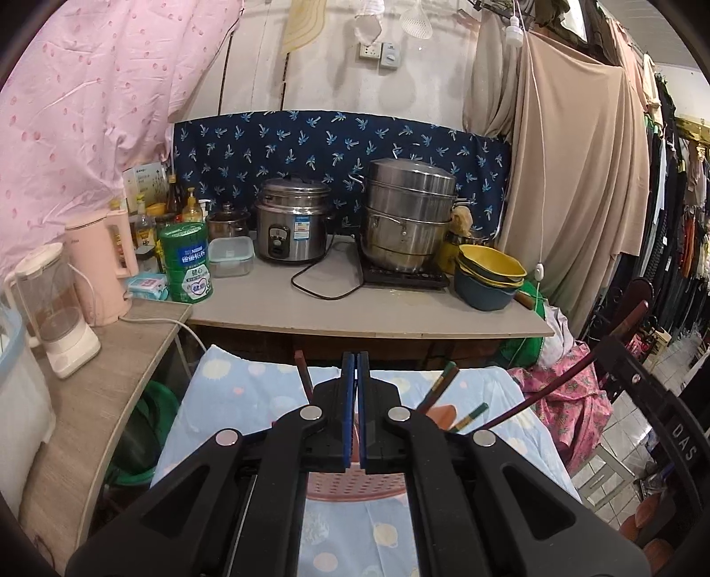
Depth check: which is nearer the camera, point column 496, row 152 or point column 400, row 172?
point column 400, row 172
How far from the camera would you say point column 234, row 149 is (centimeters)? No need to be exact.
91
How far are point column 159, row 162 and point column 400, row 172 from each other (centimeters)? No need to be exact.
98
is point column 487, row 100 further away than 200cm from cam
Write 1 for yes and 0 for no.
0
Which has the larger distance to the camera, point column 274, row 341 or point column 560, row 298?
point column 560, row 298
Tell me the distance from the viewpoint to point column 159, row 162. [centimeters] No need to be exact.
83
